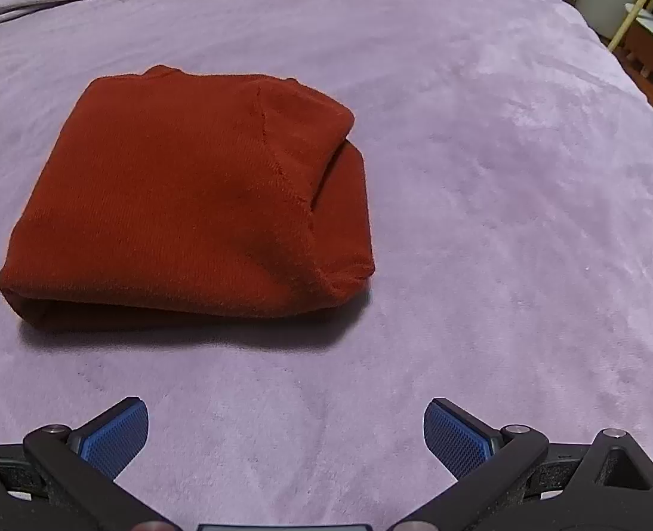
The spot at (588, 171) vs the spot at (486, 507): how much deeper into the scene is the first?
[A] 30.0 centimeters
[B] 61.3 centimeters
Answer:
[A] 30.0 centimeters
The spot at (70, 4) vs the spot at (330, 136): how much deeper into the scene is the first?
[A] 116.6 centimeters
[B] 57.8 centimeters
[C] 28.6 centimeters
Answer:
[C] 28.6 centimeters
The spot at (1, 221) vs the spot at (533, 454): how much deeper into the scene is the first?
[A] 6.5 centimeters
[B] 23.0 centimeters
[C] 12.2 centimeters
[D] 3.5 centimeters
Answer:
[B] 23.0 centimeters
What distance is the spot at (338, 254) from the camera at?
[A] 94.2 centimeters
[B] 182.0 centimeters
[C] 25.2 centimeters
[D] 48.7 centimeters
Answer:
[C] 25.2 centimeters
